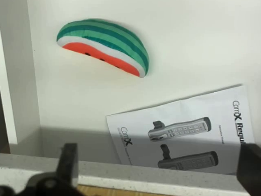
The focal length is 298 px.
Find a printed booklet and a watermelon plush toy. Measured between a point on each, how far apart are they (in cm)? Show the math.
Printed booklet: at (183, 130), depth ~ 46.6 cm
Watermelon plush toy: at (104, 45), depth ~ 40.0 cm
Offset across the image ~ 17.1 cm
Depth offset = 46.6 - 40.0 = 6.6 cm
Distance = sqrt(offset across the image**2 + depth offset**2) = sqrt(17.1**2 + 6.6**2) = 18.3 cm
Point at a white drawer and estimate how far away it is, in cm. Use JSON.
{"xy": [204, 29], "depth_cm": 39.6}
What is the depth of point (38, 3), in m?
0.427
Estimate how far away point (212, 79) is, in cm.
42.3
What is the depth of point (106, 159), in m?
0.521
